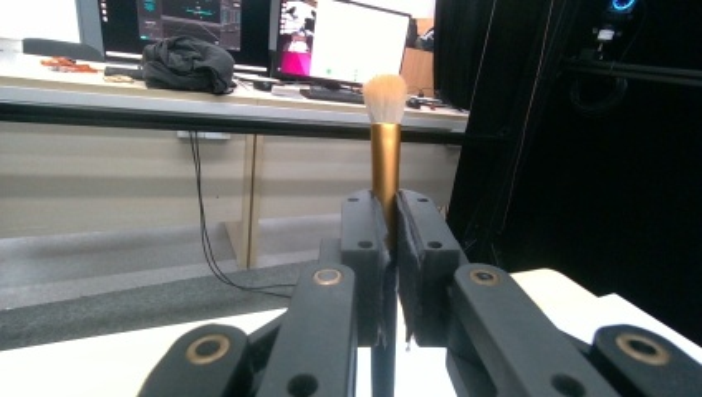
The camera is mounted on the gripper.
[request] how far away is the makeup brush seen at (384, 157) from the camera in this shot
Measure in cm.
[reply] ~11 cm
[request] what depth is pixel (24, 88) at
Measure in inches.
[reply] ~38 in
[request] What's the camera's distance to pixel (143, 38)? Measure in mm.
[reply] ~1348 mm
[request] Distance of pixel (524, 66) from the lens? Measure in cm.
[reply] ~128 cm
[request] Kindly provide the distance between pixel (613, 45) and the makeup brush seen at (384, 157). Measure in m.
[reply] ~1.43 m
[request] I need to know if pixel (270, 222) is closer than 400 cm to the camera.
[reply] Yes
